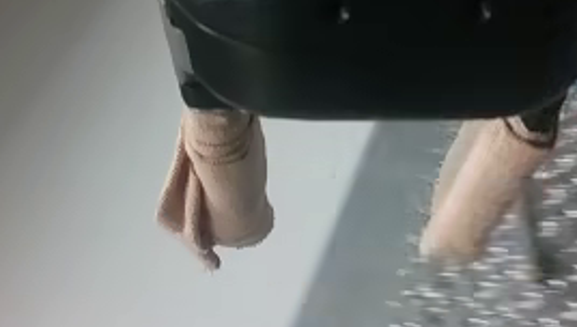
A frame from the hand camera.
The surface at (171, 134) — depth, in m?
Maybe 1.500 meters.
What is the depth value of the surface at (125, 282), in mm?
1302 millimeters or so.
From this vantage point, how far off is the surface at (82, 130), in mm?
1641 millimeters or so.
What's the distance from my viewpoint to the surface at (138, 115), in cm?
159.4 centimeters from the camera.
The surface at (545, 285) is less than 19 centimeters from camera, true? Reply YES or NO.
NO
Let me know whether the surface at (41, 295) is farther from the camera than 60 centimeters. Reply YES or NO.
YES
